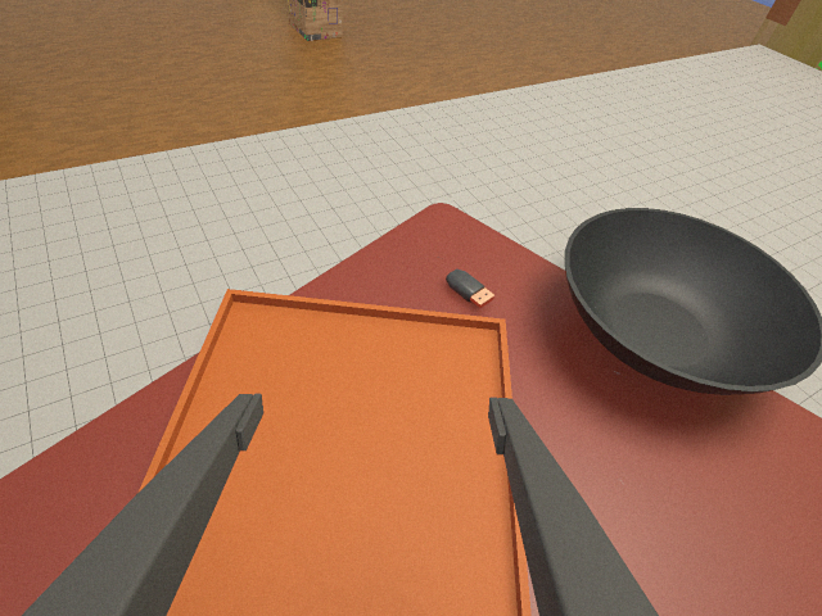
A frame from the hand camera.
pointing line of jaws within 4 centimetres of the plug at (469, 288)
Return JSON. -> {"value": false}
pointing line of jaws within 5 centimetres of the tray at (353, 463)
Return JSON. -> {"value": false}
pointing line of jaws within 5 centimetres of the point at (460, 516)
Return JSON. -> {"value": false}
is the point at (642, 451) more right than the gripper fingers
Return JSON. -> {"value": true}
In the end effector's frame, what displacement reaches the point at (306, 137) in centimeters? Return JSON. Use signs: + is right and down and forward. -> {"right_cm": -8.7, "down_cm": -4.4, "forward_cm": 35.4}
Do the fingers need to come up or go down in the wrist cam's view to aim at the point at (642, 451)? Return JSON. -> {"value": "down"}
